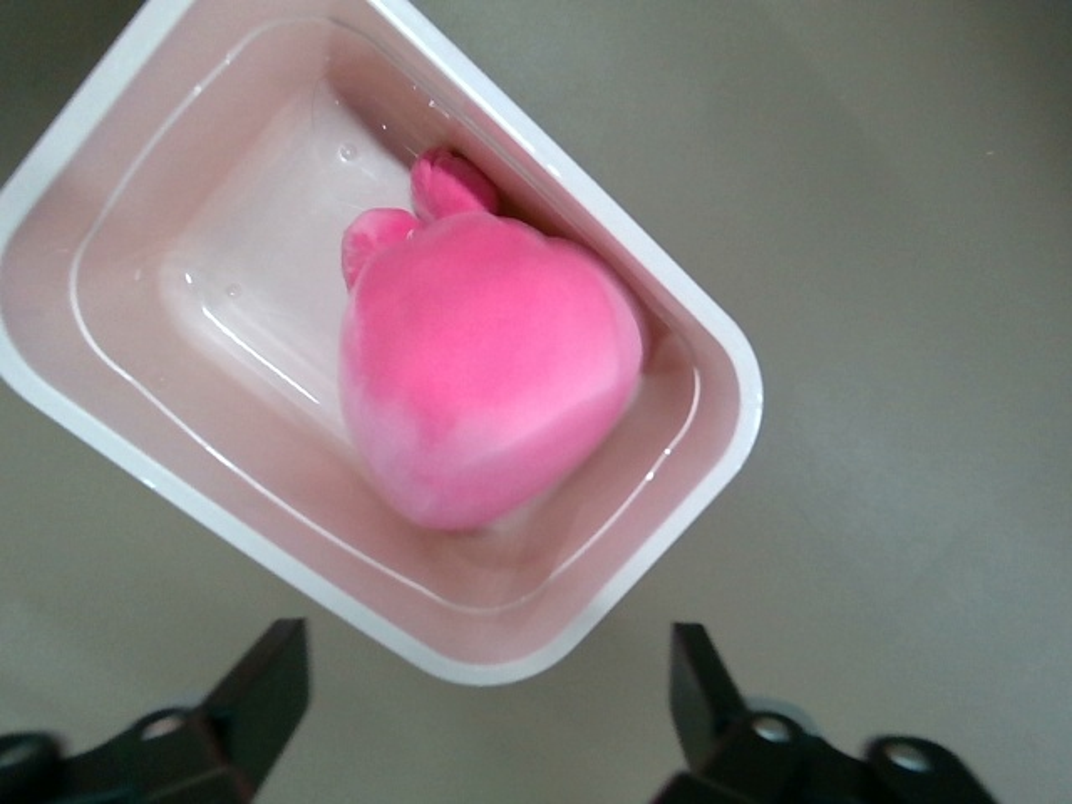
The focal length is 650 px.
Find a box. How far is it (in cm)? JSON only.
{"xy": [704, 334], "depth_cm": 32.5}
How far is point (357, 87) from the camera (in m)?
0.389
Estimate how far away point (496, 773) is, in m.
0.518
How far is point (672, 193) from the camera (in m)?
0.437
